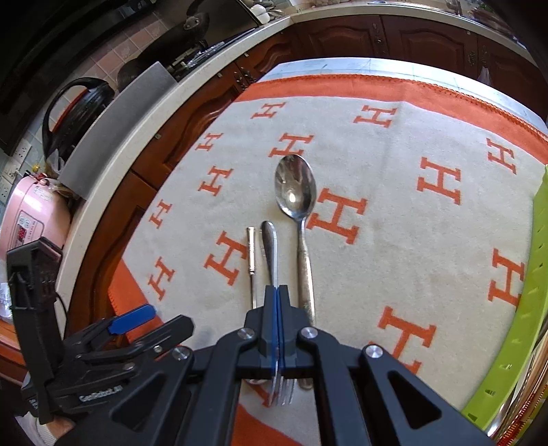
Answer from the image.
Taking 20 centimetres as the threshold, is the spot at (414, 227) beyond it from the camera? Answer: no
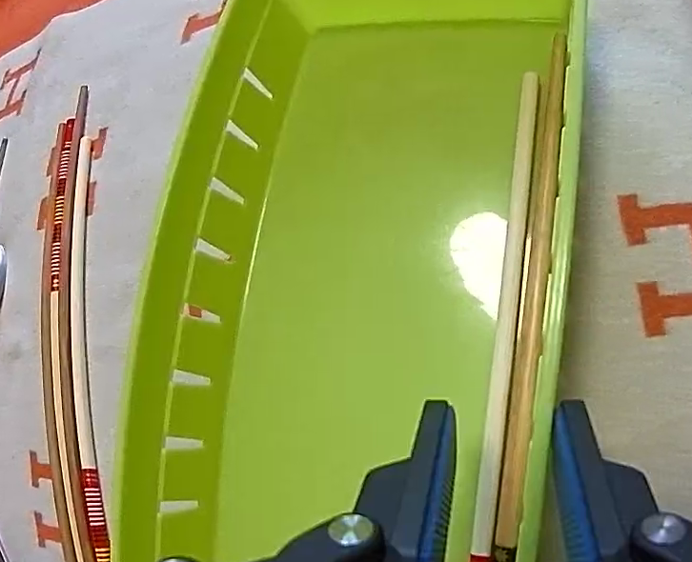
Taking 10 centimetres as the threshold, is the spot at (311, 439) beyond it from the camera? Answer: yes
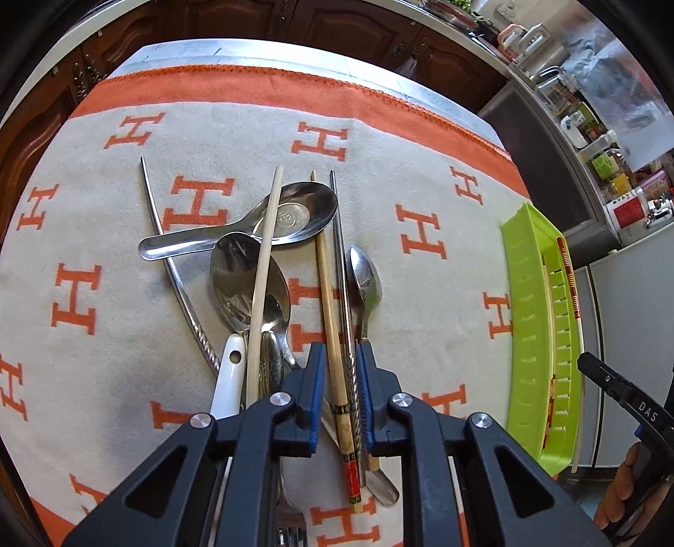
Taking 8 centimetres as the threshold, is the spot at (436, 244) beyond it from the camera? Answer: yes
